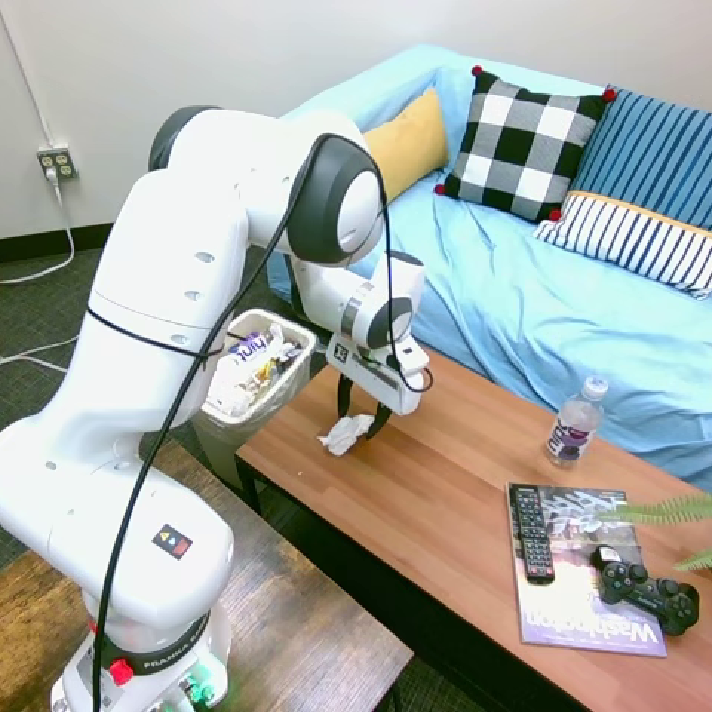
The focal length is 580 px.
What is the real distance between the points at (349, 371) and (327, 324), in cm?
18.6
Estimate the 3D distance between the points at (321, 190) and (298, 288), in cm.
42.0
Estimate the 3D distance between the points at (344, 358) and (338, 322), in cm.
19.2
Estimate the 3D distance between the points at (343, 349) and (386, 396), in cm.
12.4
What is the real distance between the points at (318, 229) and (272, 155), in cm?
7.2
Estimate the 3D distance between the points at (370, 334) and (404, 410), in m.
0.185
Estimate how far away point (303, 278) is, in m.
0.832
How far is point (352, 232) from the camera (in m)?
0.469
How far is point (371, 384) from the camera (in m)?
1.014
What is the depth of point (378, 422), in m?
1.030
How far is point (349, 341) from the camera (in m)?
1.032
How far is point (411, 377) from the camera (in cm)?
95.4
